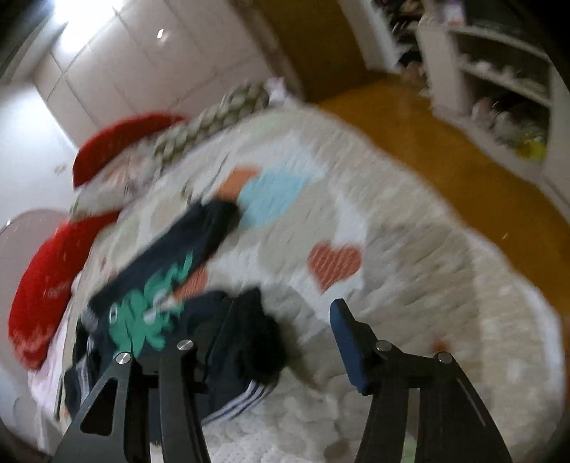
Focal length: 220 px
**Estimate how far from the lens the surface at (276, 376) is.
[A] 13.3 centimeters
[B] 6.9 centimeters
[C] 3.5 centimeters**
[A]

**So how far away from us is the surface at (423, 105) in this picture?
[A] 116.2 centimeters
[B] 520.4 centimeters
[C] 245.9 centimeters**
[A]

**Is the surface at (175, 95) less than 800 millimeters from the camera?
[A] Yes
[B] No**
[B]

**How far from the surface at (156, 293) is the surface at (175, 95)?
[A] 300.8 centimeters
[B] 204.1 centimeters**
[B]

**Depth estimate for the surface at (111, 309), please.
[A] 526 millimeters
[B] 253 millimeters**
[B]

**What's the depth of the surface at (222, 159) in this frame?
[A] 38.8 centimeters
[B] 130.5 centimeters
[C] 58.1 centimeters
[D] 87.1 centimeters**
[A]

